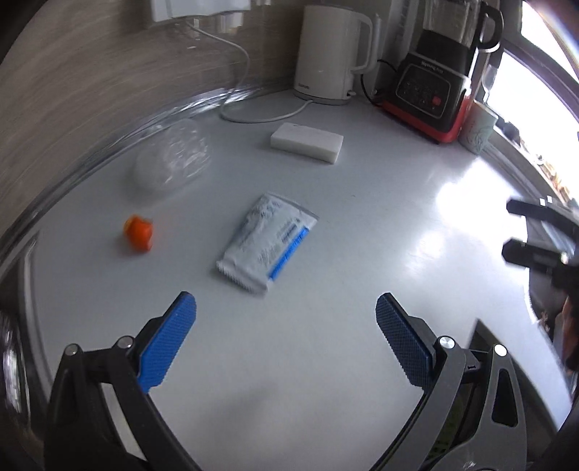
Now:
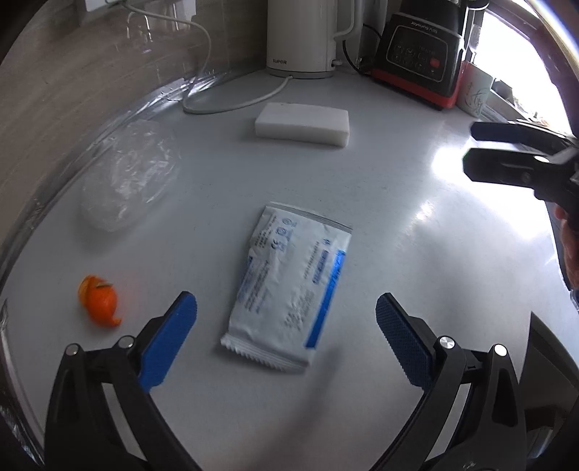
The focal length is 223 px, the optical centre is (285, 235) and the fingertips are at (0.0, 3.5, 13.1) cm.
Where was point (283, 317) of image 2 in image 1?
[258, 256]
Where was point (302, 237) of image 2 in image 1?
[282, 214]
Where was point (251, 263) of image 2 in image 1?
[246, 224]
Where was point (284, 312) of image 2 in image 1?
[259, 253]
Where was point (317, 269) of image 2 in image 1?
[286, 233]
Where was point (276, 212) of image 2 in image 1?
[269, 197]
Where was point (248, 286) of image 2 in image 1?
[241, 235]
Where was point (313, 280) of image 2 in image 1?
[282, 239]
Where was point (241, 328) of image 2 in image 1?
[231, 258]
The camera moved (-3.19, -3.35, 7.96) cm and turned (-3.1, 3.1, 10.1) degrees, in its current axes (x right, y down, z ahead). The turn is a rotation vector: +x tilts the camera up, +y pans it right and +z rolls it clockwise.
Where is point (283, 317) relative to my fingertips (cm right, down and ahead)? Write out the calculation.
Match in image 1: (258, 256)
Lens distortion: small
Without the rotation = (258, 256) rotated by (3.1, -3.1, -10.1) degrees = (249, 250)
Shift in y = 250 - 317 = -67 px
Pixels from centre = 250 - 235 = 15 px
Depth = (focal length · move down - pixels from centre · move ahead) / shift = (223 · (-3.35) - 15 · 7.96) / (-67) = (-747.05 - 119.4) / (-67) = -866.45 / (-67) = 12.9 cm
Right of the camera ≈ -0.1 cm
Down from the camera ≈ 4.9 cm
From the fingertips = (right, down, depth) - fingertips = (-0.1, 4.9, 12.9) - (0.0, 3.5, 13.1) = (-0.1, 1.4, -0.2) cm
Is that point where the fingertips would close? maybe
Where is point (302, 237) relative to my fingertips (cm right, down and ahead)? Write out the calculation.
Match in image 1: (282, 214)
Lens distortion: small
Without the rotation = (282, 214) rotated by (3.1, -3.1, -10.1) degrees = (265, 204)
Shift in x = 265 - 302 = -37 px
Pixels from centre = 265 - 285 = -20 px
Depth = (focal length · move right - pixels from centre · move ahead) / shift = (223 · (-3.19) - (-20) · 7.96) / (-37) = (-711.37 - (-159.2)) / (-37) = -552.17 / (-37) = 14.9 cm
Right of the camera = (x - centre x) · depth / focal length = (302 - 285) · 14.9 / 223 = 1.1 cm
Down from the camera = (y - centre y) · depth / focal length = (237 - 235) · 14.9 / 223 = 0.1 cm
From the fingertips = (right, down, depth) - fingertips = (1.1, 0.1, 14.9) - (0.0, 3.5, 13.1) = (1.1, -3.4, 1.8) cm
Is that point where the fingertips would close? no
